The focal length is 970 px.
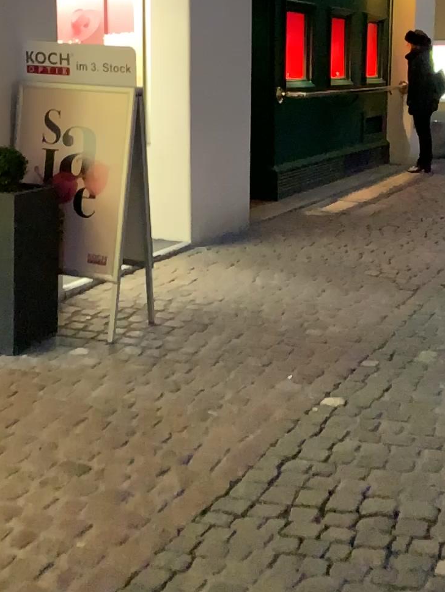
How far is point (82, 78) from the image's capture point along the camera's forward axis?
4501 millimetres

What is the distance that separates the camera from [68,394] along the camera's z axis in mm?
3807

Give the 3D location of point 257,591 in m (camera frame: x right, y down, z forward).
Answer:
(0.09, 0.72, 2.47)

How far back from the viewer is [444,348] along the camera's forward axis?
433 centimetres

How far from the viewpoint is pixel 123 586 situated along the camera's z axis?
252 centimetres

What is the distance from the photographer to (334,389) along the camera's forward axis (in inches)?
153

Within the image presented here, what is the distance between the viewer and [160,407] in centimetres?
369

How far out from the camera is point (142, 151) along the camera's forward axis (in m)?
4.52

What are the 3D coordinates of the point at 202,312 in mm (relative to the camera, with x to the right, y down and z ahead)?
(-104, 78, 4932)

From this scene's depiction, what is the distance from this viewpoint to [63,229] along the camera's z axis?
178 inches

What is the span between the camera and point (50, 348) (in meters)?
4.34
